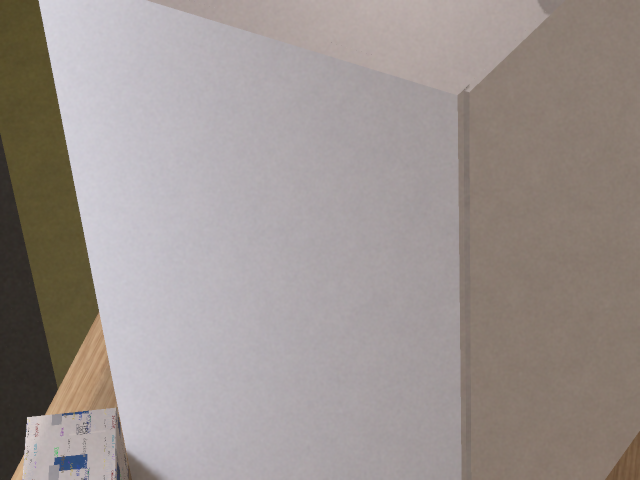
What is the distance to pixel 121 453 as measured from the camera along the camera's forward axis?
1.253 metres

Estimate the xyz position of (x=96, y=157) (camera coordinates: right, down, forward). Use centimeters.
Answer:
(-14.5, -5.3, 103.5)

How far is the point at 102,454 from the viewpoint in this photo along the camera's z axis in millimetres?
1214

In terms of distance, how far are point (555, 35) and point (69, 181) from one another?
86.13 inches

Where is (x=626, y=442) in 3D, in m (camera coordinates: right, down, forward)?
(0.244, 0.161, 1.272)

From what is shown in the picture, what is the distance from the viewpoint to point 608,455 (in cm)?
124.1

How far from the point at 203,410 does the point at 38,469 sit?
0.161 m

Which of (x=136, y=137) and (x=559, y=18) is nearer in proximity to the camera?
(x=559, y=18)

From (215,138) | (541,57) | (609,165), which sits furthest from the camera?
(609,165)

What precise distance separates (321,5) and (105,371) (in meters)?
0.574

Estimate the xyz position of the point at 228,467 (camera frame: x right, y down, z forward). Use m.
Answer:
(-0.066, 0.164, 1.151)

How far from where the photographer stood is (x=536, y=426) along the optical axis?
1.078 metres

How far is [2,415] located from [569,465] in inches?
42.47

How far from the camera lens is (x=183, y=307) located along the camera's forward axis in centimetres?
107.2

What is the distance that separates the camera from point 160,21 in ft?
3.037

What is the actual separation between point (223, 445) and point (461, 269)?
311 millimetres

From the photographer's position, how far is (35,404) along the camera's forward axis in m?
2.169

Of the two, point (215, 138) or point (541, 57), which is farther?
point (215, 138)

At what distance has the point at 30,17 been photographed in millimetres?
3496

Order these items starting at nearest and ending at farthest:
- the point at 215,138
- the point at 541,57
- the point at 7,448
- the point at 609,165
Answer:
the point at 541,57
the point at 215,138
the point at 609,165
the point at 7,448

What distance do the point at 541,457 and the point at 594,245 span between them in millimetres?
157

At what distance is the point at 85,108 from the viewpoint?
3.323 feet

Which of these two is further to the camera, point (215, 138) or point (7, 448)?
point (7, 448)
